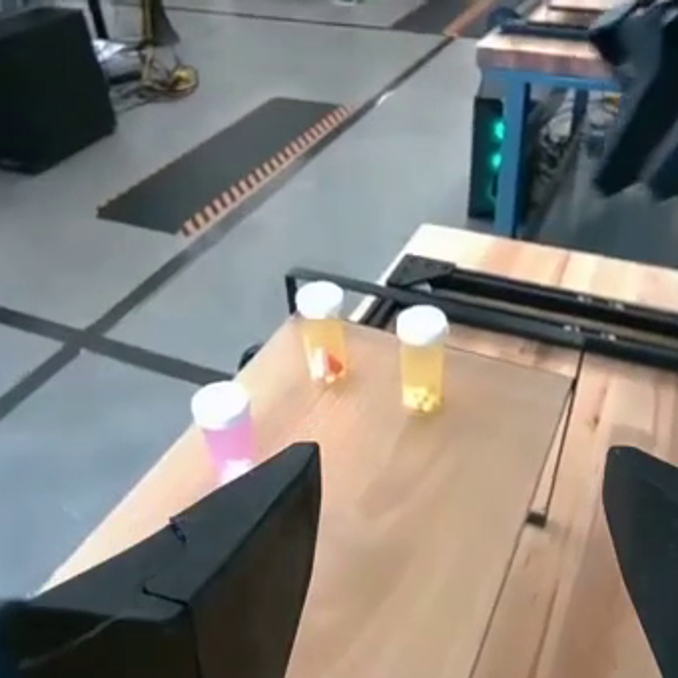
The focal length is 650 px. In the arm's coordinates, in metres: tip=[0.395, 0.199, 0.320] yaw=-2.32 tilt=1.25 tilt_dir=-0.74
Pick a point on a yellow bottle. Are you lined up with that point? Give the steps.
Yellow bottle: at (419, 322)
Where the gripper would land if it went straight down: below the image
Offset right in the image ~ -0.013 m
Offset up in the image ~ 0.218 m
Image right, in the arm's axes = (cos(yaw), sin(yaw)) = (cos(-2.32), sin(-2.32)) = (-0.681, -0.732)
Image up, in the arm's axes = (-sin(yaw), cos(yaw)) = (0.732, -0.681)
Move = offset right * image right + offset up * image up = -0.013 * (-0.681, -0.732) + 0.218 * (0.732, -0.681) = (0.168, -0.139) m
Goal = tip + move = (0.395, 0.199) + (0.168, -0.139) = (0.563, 0.060) m
Distance to move = sqrt(0.168**2 + (-0.139)**2) = 0.218 m
Lined up (within 0.02 m)? 0.218 >= 0.02, so no
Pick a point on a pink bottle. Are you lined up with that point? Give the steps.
Pink bottle: at (220, 401)
Where the gripper would land if it went straight down: below the image
Offset right in the image ~ -0.106 m
Offset up in the image ~ 0.151 m
Image right, in the arm's axes = (cos(yaw), sin(yaw)) = (cos(-2.32), sin(-2.32)) = (-0.681, -0.732)
Image up, in the arm's axes = (-sin(yaw), cos(yaw)) = (0.732, -0.681)
Move = offset right * image right + offset up * image up = -0.106 * (-0.681, -0.732) + 0.151 * (0.732, -0.681) = (0.183, -0.025) m
Goal = tip + move = (0.395, 0.199) + (0.183, -0.025) = (0.578, 0.174) m
Distance to move = sqrt(0.183**2 + (-0.025)**2) = 0.185 m
Lined up (within 0.02 m)? 0.185 >= 0.02, so no
